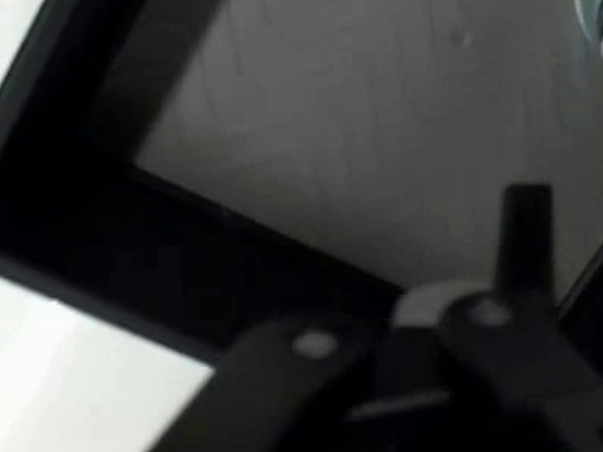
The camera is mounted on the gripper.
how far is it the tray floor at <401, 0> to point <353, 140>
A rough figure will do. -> Measured in 3D, the distance from the tray floor at <401, 0> to point <353, 140> is 4 cm.
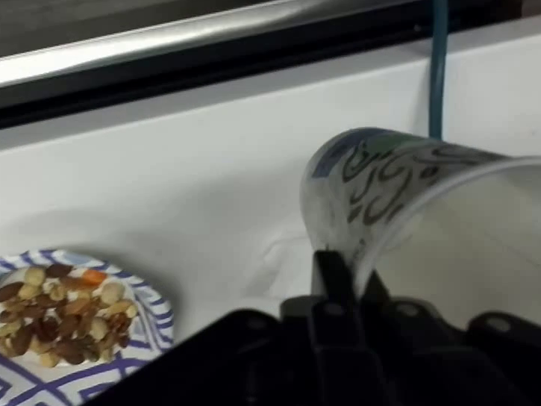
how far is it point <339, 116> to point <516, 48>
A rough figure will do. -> Measured in 3D, the distance from point <339, 116> to point <516, 48> is 12 cm.
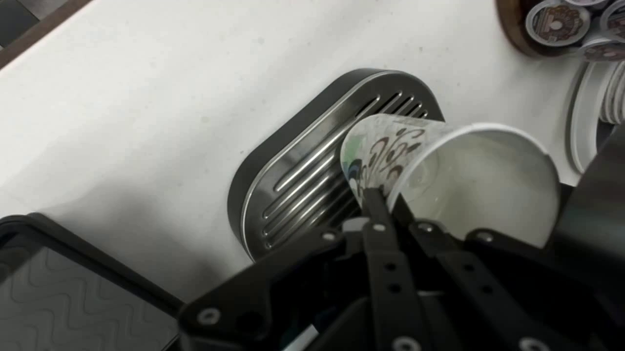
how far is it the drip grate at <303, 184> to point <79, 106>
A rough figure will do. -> Measured in 3D, the distance from the drip grate at <303, 184> to point <79, 106> is 16 cm.
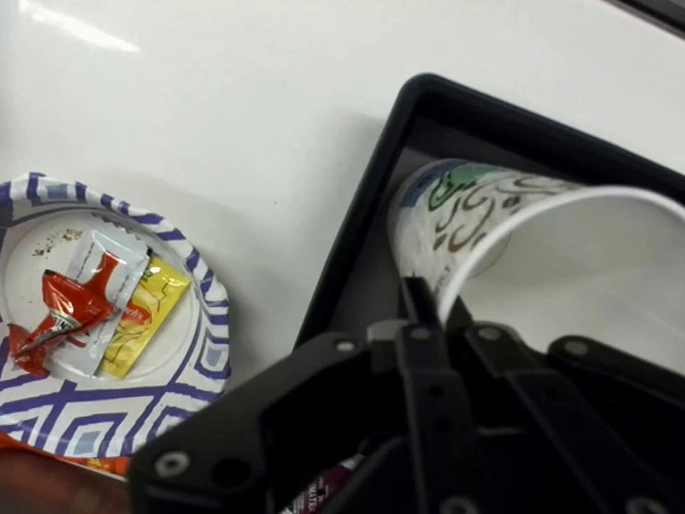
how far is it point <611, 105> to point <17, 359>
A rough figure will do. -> Measured in 3D, the distance from point <611, 105> to point <17, 359> is 33 cm.
